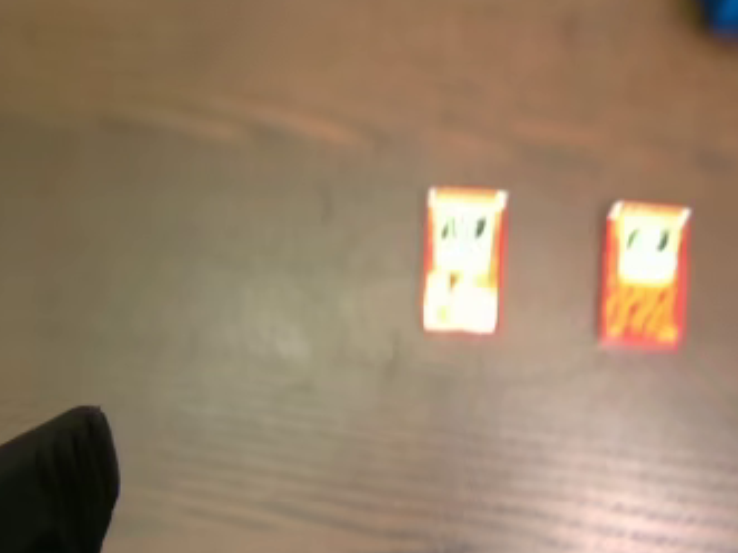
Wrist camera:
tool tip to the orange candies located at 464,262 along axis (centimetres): 22.3
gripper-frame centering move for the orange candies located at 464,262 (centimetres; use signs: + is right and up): [-0.7, -11.0]
